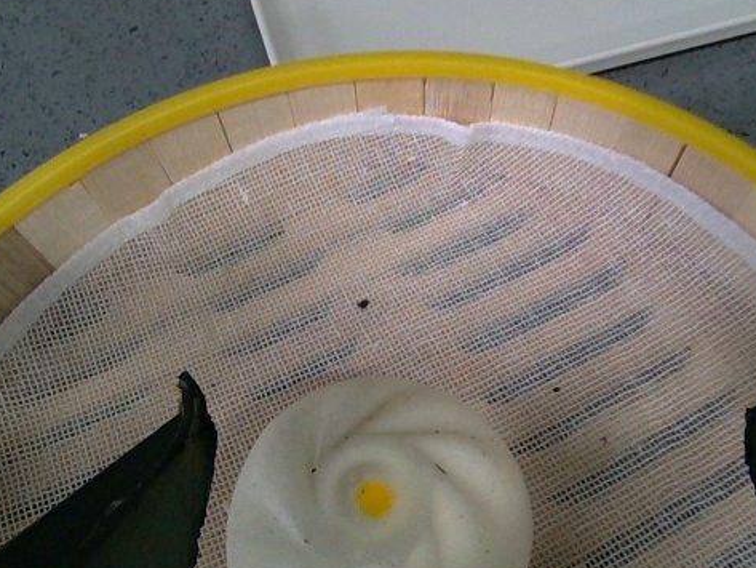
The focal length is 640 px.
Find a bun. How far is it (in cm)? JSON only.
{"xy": [378, 532], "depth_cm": 10.3}
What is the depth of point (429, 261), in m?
0.169
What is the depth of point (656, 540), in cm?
13.5
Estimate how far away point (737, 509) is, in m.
0.137
